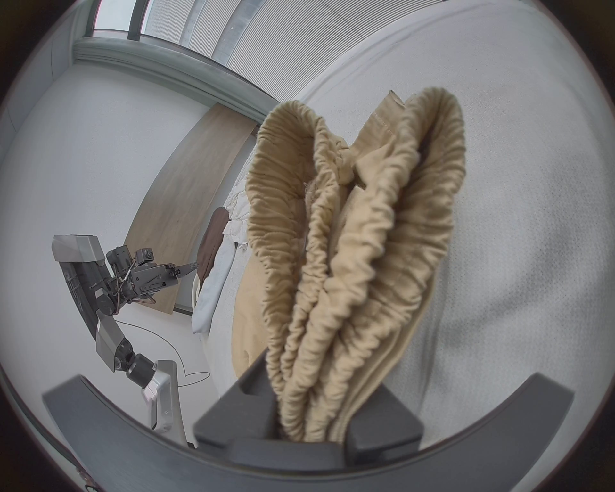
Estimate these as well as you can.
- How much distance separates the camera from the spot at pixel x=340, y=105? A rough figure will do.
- around 25 centimetres
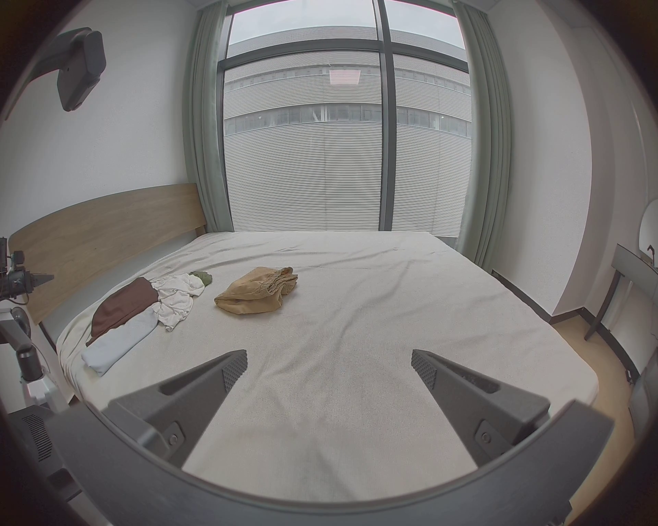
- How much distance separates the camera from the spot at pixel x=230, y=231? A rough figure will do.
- around 146 centimetres
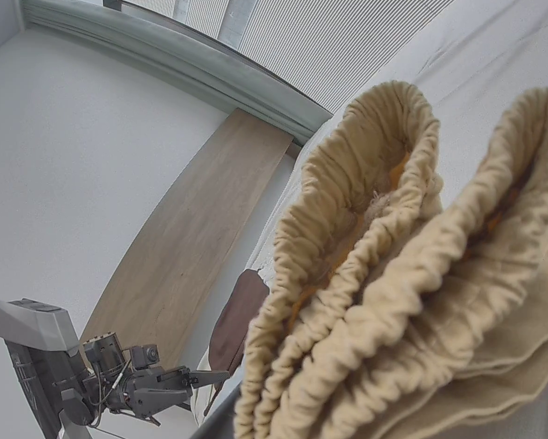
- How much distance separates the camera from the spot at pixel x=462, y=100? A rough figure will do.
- around 28 centimetres
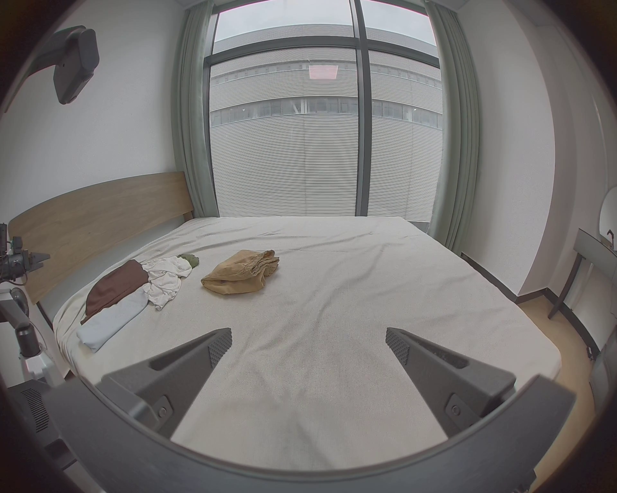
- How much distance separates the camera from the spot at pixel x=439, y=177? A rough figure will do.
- around 113 centimetres
